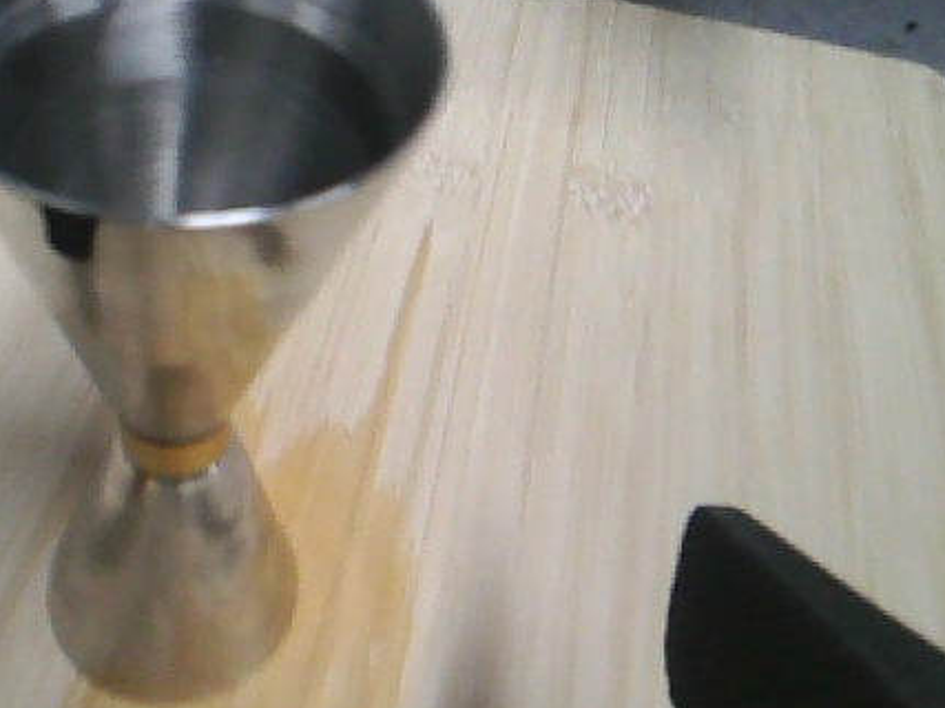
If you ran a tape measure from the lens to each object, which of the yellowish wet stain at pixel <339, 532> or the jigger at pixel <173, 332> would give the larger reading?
The yellowish wet stain.

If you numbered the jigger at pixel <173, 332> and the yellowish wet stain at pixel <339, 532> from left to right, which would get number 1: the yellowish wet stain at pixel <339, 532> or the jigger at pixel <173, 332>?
The jigger.

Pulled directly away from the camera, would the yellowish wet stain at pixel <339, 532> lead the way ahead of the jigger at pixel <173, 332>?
Yes.

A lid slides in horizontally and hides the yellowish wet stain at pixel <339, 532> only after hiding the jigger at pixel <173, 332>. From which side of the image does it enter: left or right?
Left.

